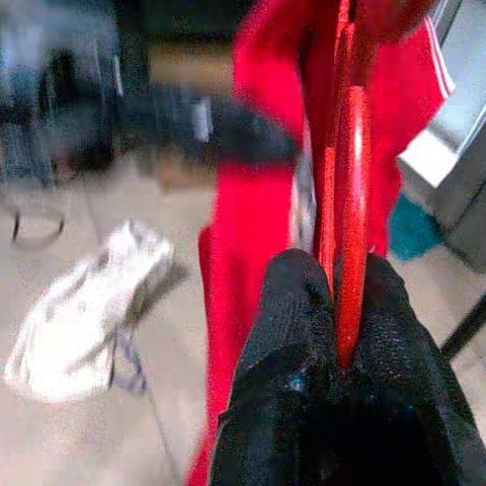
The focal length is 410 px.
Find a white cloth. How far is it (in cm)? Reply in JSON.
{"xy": [60, 361], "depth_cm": 85.3}
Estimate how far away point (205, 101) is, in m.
0.157
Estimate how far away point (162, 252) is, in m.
0.985
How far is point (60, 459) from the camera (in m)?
0.765
